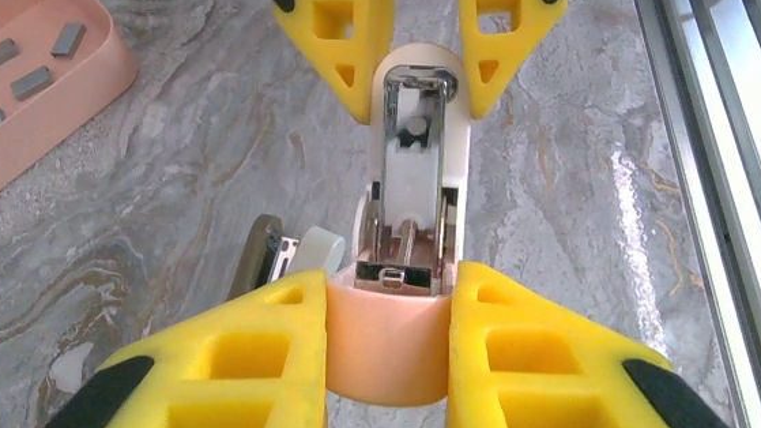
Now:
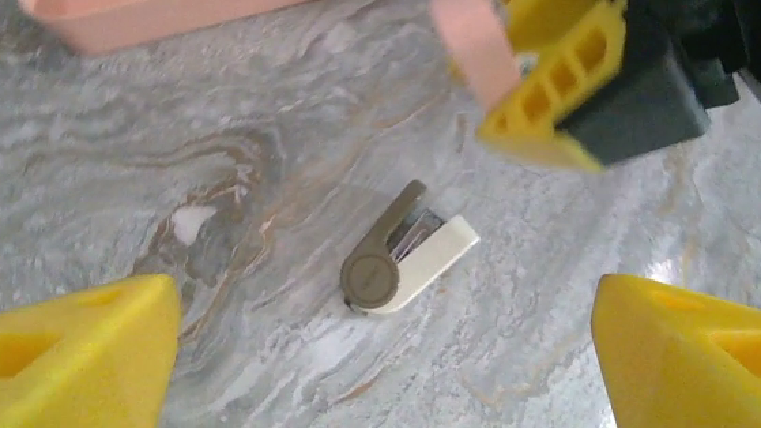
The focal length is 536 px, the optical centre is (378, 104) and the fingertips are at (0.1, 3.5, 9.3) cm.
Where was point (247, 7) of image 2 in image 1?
[54, 134]
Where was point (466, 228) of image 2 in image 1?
[324, 234]
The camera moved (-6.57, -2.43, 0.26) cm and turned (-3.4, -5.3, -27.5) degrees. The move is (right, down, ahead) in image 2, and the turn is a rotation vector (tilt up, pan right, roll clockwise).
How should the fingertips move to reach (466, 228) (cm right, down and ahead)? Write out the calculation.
Match in image 1: (324, 234)
Lens distortion: small
With the camera's turn undone = (324, 234) rotated by (3.4, 5.3, 27.5) degrees = (327, 174)
Parallax in x = 327 - 466 = -139 px
Pixels from centre = 327 - 378 = -51 px
Depth = (focal length * move right - pixels from centre * move ahead) / parallax = (536 * (-6.57) - (-51) * 0.26) / (-139) = (-3521.52 - (-13.26)) / (-139) = -3508.26 / (-139) = 25.2 cm
Right of the camera = (x - centre x) * depth / focal length = (466 - 378) * 25.2 / 536 = 4.1 cm
Down from the camera = (y - centre y) * depth / focal length = (228 - 104) * 25.2 / 536 = 5.8 cm
From the fingertips = (right, down, depth) - fingertips = (4.1, 5.8, 25.2) - (0.1, 3.5, 9.3) = (4.0, 2.3, 15.9) cm
Between the fingers? no
